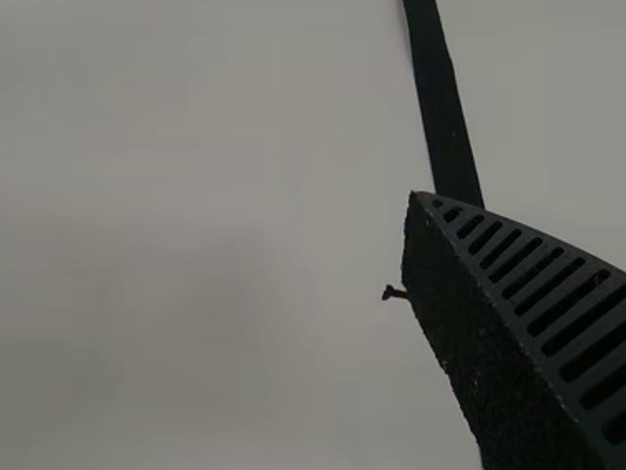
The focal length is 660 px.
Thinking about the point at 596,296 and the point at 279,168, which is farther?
the point at 279,168

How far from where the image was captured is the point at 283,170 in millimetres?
355

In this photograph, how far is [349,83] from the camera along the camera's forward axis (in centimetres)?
40.0

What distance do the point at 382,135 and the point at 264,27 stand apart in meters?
0.117

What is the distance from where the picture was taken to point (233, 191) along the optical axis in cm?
34.3

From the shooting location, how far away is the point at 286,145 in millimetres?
366

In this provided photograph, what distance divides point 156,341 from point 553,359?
23.3 cm

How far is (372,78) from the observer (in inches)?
15.95

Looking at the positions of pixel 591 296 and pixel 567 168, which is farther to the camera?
pixel 567 168

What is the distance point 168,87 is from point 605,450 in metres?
0.354

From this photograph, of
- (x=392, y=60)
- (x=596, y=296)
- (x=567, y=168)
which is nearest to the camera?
(x=596, y=296)

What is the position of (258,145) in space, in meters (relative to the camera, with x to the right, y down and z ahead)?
(-0.031, -0.050, 0.364)

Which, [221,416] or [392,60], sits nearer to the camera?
[221,416]

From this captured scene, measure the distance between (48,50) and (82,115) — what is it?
0.066 m

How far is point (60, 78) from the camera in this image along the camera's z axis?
38.1 cm

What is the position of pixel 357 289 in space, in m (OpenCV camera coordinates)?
(0.020, 0.026, 0.316)

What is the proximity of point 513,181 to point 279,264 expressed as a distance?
139 mm

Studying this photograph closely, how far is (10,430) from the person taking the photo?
258 millimetres

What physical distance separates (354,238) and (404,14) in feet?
0.631

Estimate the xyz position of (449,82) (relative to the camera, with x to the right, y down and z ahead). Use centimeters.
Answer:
(8.2, -9.3, 40.7)

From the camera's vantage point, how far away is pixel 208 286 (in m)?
0.308

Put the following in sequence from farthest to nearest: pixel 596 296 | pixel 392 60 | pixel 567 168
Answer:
pixel 392 60
pixel 567 168
pixel 596 296

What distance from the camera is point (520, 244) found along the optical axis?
10.0 centimetres
